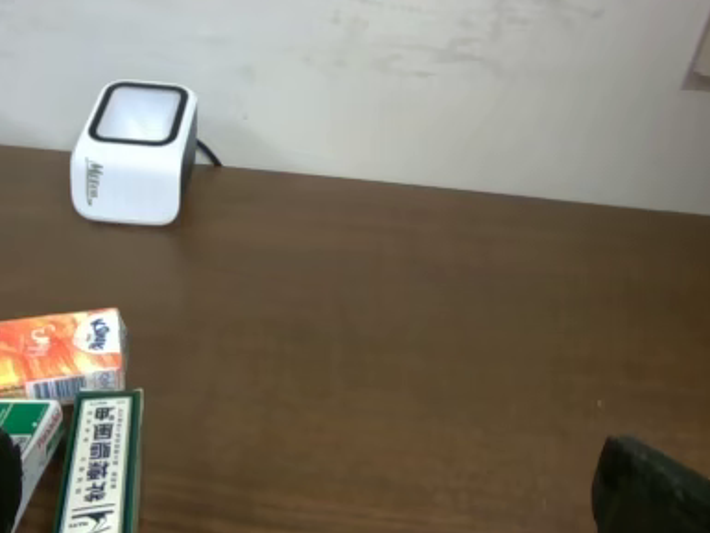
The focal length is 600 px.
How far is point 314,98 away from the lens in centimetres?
59.0

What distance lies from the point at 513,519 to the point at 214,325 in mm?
210

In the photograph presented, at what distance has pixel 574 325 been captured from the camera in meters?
0.450

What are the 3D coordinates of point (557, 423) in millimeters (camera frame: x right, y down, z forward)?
(116, 90, 360)

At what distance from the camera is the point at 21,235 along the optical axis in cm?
45.6

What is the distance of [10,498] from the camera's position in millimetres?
89

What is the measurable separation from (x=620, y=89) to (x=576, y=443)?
38.7 cm

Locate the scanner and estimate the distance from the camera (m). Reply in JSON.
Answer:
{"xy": [137, 165], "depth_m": 0.463}

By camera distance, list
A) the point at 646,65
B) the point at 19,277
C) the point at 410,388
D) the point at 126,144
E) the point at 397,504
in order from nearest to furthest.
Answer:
the point at 397,504 < the point at 410,388 < the point at 19,277 < the point at 126,144 < the point at 646,65

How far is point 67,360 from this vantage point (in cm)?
30.5

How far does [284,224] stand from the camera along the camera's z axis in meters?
0.527

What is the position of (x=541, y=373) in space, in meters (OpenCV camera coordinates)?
(0.118, 0.068, 0.396)

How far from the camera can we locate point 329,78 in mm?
581

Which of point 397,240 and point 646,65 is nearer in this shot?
point 397,240

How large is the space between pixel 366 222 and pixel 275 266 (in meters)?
0.117

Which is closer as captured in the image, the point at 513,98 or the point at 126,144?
the point at 126,144

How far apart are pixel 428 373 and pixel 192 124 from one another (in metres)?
0.294

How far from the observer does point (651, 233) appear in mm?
607
